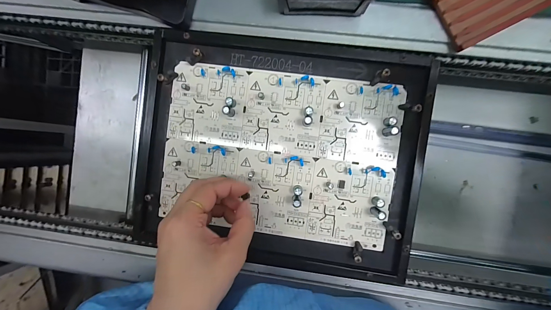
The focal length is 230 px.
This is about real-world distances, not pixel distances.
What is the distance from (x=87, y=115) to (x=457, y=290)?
585 millimetres

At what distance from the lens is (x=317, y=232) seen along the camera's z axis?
0.907ft

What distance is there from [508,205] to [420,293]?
0.226 meters

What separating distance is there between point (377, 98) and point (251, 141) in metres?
0.153

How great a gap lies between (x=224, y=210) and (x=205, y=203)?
4.8 centimetres

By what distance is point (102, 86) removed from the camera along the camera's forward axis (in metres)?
0.393

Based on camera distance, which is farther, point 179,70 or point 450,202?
point 450,202

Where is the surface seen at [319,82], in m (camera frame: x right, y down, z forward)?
(0.051, -0.083, 0.270)

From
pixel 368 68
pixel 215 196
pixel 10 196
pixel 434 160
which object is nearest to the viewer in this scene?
pixel 215 196

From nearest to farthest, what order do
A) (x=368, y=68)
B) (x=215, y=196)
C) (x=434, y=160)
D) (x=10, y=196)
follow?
(x=215, y=196) < (x=368, y=68) < (x=434, y=160) < (x=10, y=196)

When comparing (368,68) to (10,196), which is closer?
(368,68)

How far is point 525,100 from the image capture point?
36.1 centimetres

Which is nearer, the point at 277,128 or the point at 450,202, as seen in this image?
the point at 277,128

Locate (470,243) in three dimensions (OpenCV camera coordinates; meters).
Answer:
(0.301, 0.136, 0.362)

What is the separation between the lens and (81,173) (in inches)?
15.92

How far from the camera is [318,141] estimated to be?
27.2cm

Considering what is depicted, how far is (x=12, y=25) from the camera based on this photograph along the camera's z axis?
314mm

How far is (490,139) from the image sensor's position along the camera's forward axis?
35.2 cm

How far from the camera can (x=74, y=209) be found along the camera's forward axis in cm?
40.9

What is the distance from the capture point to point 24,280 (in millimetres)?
750

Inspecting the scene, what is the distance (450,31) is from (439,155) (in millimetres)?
192

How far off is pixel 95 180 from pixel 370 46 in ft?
1.546

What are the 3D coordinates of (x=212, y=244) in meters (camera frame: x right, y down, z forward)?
(-0.053, 0.075, 0.195)
